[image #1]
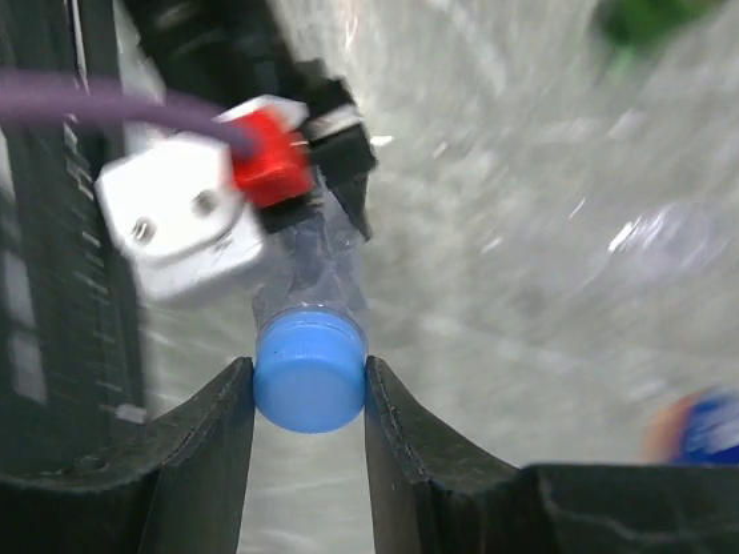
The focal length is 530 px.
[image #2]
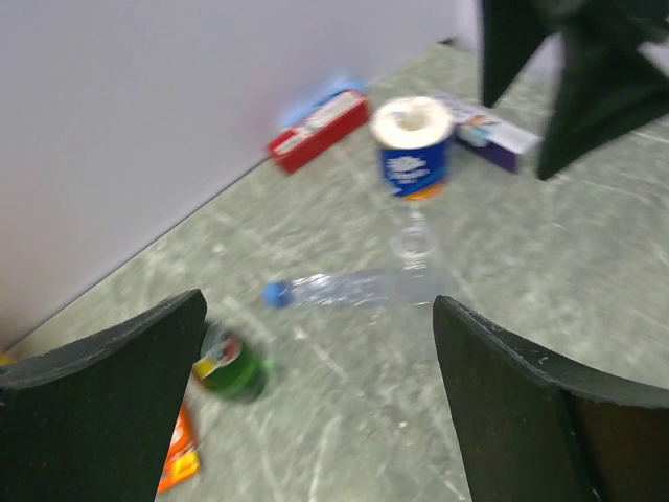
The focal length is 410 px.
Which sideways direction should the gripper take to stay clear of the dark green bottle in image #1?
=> left
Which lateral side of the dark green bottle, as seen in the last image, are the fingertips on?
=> right
